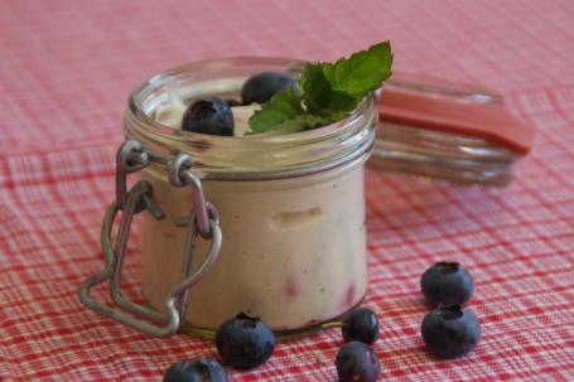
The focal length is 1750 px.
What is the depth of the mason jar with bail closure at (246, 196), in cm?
48.6
